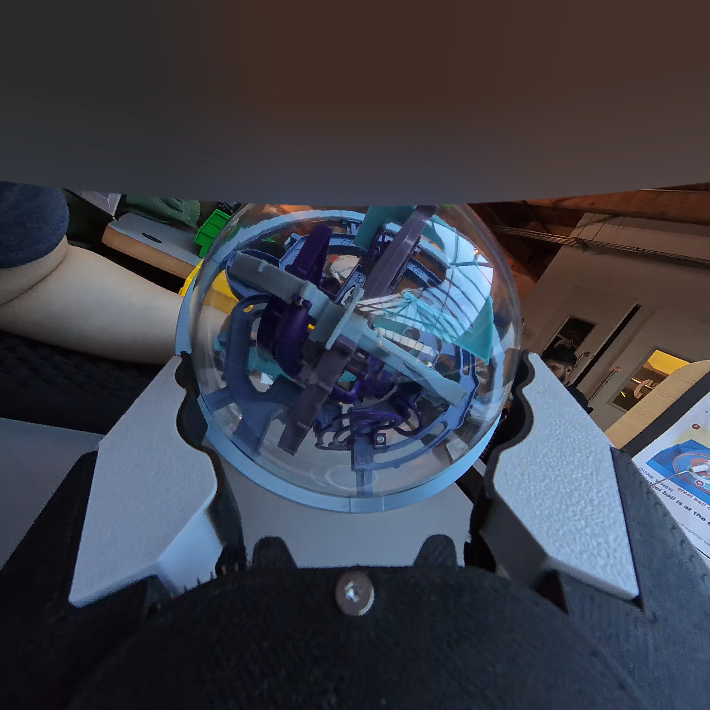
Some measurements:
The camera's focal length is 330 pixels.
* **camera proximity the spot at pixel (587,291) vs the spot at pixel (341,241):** the spot at pixel (341,241)
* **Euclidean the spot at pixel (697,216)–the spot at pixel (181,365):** 522.8 cm
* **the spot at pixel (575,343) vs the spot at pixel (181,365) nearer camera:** the spot at pixel (181,365)
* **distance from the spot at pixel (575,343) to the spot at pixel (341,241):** 527.9 cm
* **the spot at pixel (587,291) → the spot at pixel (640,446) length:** 515.5 cm
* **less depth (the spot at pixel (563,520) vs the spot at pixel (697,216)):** the spot at pixel (563,520)
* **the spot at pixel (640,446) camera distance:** 38.8 cm
